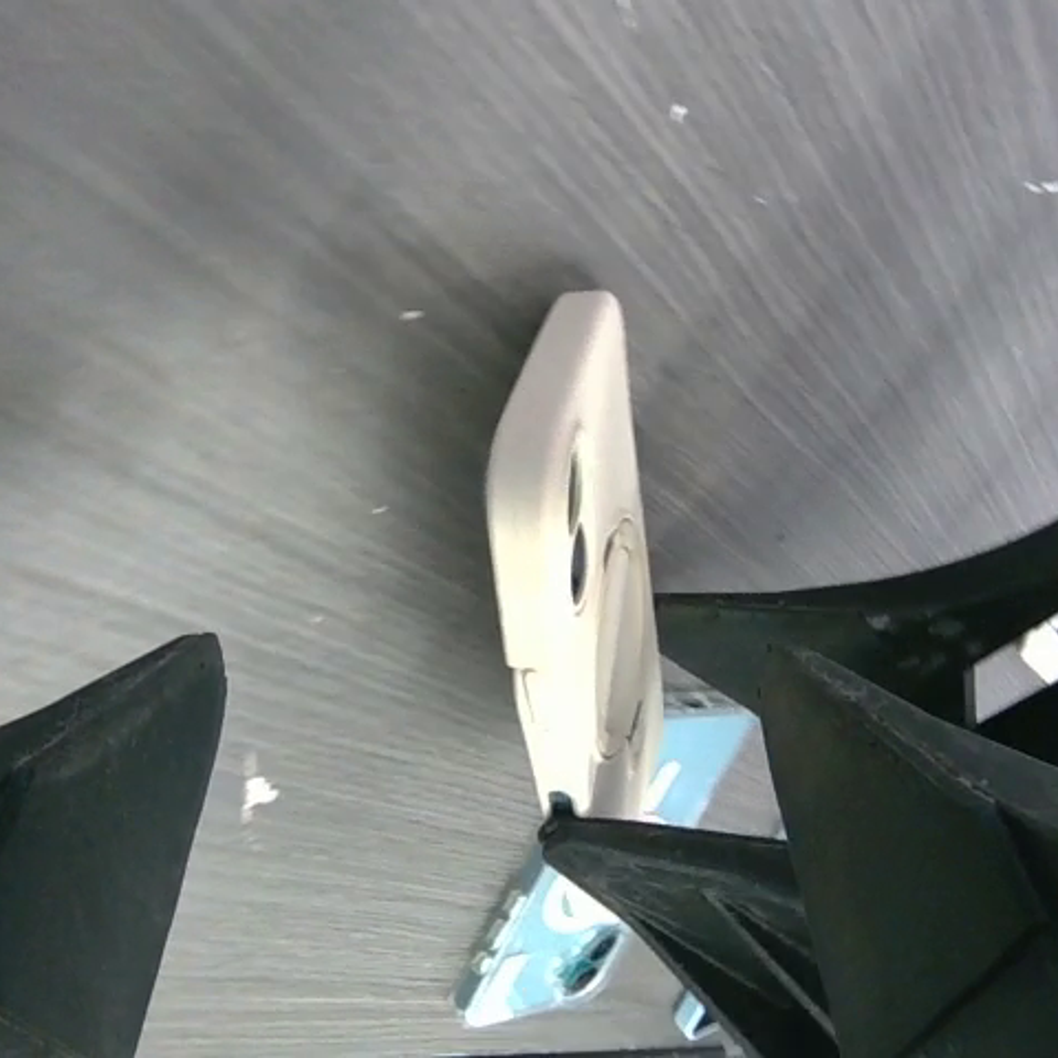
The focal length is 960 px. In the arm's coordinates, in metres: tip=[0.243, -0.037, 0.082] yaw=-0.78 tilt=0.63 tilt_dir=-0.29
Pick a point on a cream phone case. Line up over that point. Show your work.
Cream phone case: pixel (560, 474)
Where the gripper would land: (307, 461)
Gap right in the picture: about 0.026 m
Gap up in the picture: about 0.015 m
Picture right, in the arm's axes = (cos(yaw), sin(yaw)) = (cos(-0.78), sin(-0.78)) = (0.711, -0.703)
Picture up, in the arm's axes = (-sin(yaw), cos(yaw)) = (0.703, 0.711)
Move = gap right * picture right + gap up * picture up = 0.026 * (0.711, -0.703) + 0.015 * (0.703, 0.711) = (0.029, -0.008) m
Target = tip + move = (0.243, -0.037) + (0.029, -0.008) = (0.272, -0.045) m
Length of the move = sqrt(0.029^2 + (-0.008)^2) = 0.030 m
Already lined up (within 0.02 m)? 0.030 >= 0.02, so no
